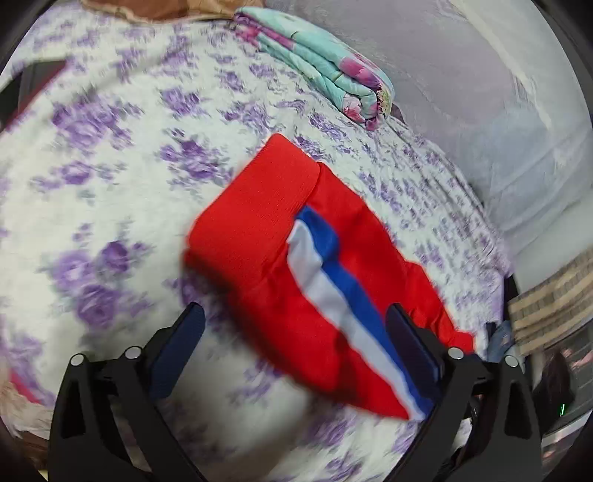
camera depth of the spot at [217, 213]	94 mm.
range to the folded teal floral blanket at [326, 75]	383 mm.
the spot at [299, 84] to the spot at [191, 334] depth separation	253 mm.
